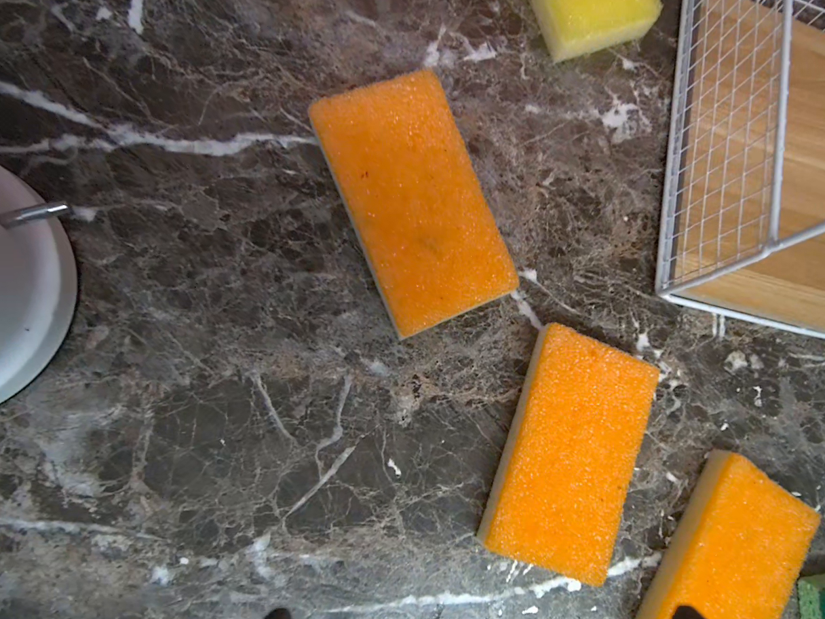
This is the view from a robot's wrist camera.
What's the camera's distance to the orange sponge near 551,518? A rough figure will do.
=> 24 cm
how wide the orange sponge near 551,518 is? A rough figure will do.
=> 7 cm
